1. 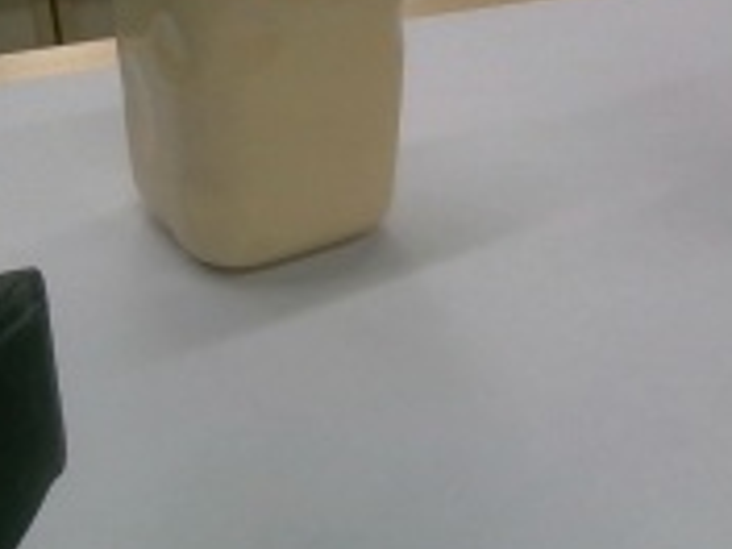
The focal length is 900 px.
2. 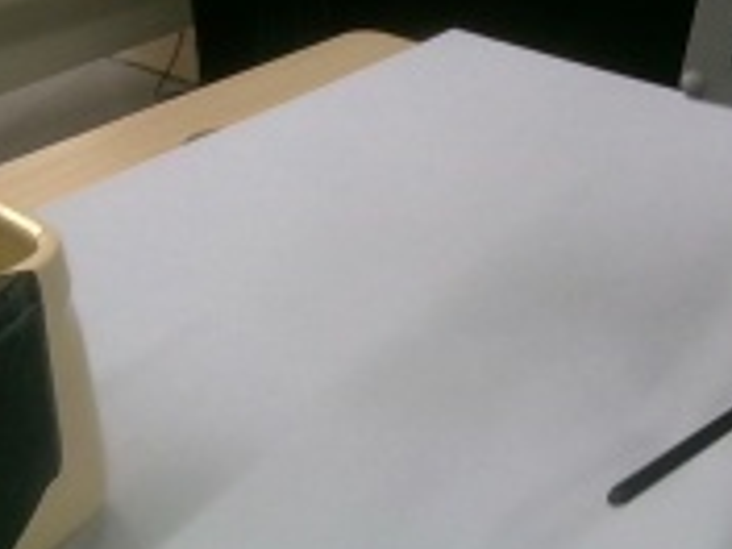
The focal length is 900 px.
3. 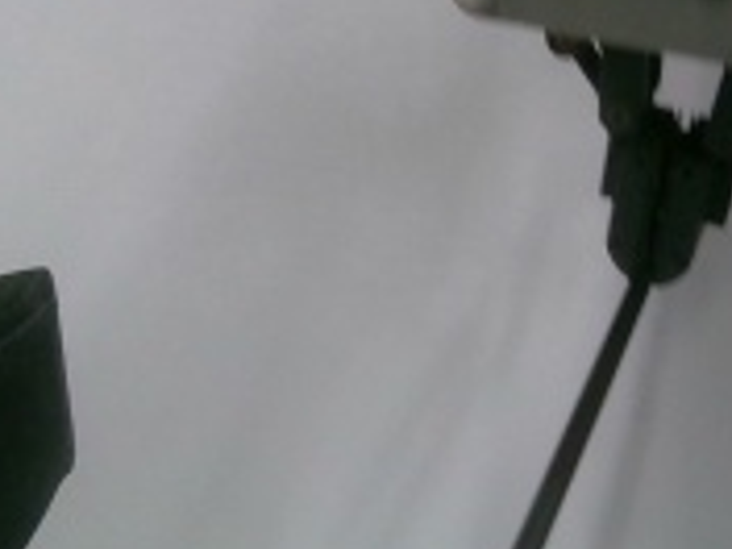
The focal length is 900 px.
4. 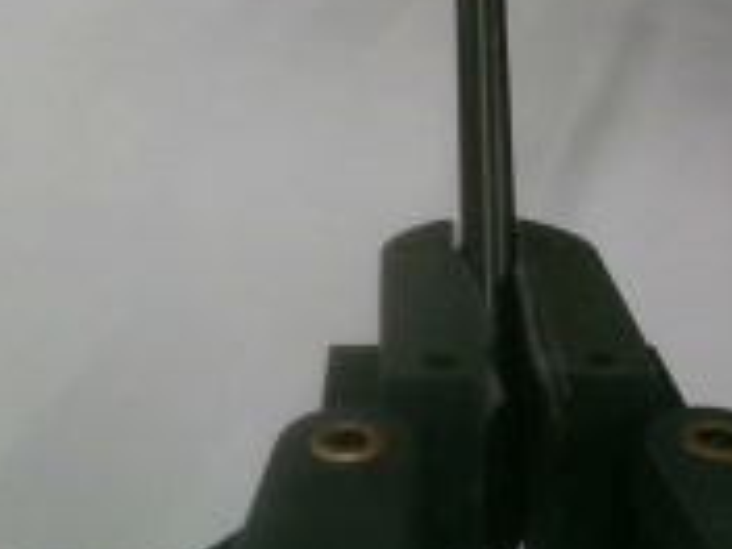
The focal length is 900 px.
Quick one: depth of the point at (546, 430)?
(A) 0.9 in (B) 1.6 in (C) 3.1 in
C
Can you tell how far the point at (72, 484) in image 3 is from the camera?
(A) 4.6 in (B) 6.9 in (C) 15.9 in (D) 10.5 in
D
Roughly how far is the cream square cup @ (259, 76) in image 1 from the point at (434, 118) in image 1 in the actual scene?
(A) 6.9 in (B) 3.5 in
A
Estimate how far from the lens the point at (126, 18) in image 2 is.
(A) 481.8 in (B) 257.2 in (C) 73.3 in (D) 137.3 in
C
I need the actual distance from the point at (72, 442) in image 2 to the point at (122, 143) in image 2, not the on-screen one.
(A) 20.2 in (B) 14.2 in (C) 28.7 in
B
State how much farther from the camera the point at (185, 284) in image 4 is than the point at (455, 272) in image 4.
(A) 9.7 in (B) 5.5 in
B
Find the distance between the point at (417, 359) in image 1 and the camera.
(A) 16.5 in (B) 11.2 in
B
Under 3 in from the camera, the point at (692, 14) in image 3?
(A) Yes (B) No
B
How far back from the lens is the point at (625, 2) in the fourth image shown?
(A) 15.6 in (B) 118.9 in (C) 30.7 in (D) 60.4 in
A
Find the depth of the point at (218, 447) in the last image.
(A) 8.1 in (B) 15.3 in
A
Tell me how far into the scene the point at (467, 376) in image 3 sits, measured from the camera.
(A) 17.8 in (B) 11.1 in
B
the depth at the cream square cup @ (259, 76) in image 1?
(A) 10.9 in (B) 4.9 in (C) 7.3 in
A
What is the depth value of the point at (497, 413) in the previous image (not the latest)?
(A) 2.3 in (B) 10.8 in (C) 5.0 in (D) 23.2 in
B
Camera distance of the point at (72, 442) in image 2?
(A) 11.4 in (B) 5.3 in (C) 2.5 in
A
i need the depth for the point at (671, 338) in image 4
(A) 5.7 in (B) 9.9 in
B
